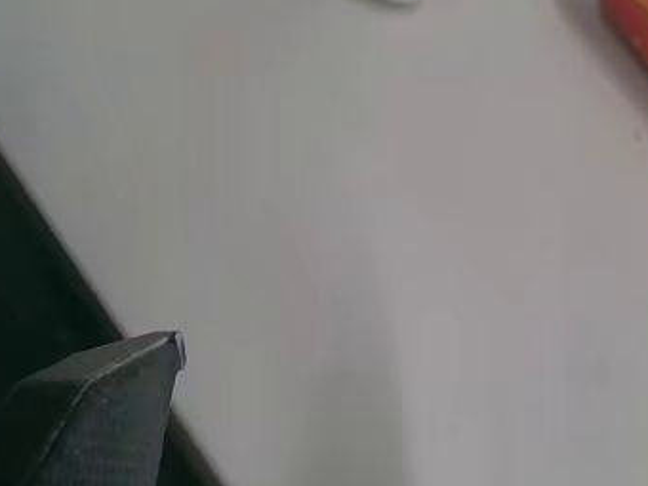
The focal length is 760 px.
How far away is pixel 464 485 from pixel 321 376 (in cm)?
4.0

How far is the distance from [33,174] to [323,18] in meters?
0.100

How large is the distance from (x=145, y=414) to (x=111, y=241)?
96 millimetres

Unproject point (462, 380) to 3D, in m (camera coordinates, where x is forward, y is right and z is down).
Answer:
(0.175, 0.033, 0.033)

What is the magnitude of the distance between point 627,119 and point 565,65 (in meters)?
0.028

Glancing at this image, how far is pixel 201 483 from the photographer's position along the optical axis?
15.2 centimetres

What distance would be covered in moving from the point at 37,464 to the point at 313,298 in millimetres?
118

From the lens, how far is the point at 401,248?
19.4 centimetres

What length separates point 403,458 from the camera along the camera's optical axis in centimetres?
16.1

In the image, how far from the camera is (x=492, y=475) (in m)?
0.162

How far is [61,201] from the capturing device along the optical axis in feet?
0.598

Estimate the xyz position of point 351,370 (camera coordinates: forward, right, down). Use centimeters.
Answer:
(17.1, 0.6, 2.9)

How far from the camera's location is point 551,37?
0.848ft

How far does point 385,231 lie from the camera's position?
19.6cm

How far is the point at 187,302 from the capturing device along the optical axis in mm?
173

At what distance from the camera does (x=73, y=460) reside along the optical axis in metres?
0.069

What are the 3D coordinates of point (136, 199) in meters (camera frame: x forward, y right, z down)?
(0.186, -0.044, -0.010)

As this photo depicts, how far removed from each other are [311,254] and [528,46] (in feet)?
0.393
